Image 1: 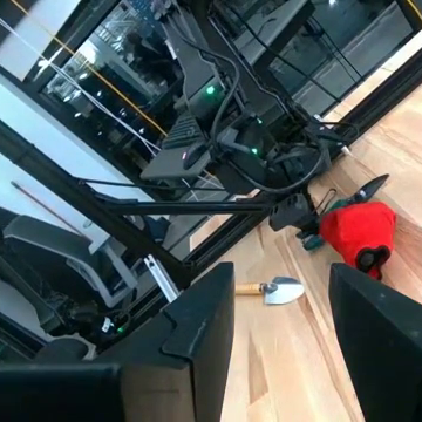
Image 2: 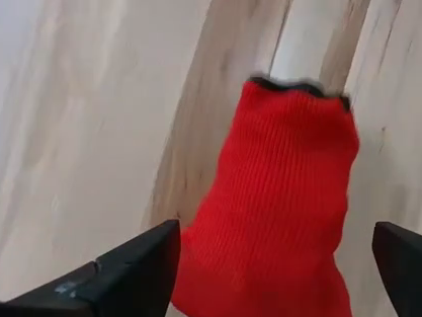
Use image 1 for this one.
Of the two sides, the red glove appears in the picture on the right.
